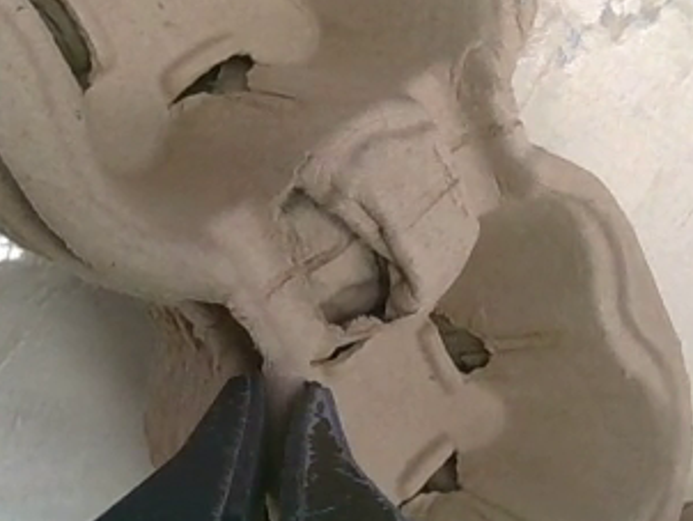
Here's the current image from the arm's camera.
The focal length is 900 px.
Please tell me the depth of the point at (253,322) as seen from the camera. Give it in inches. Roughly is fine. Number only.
6
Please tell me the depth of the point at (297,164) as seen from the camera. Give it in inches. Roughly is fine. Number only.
6
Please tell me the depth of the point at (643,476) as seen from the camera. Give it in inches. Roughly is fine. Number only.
8
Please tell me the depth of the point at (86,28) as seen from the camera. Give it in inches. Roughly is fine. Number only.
7
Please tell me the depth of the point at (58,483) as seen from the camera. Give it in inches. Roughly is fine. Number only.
8
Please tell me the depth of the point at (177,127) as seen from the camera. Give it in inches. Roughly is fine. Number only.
7
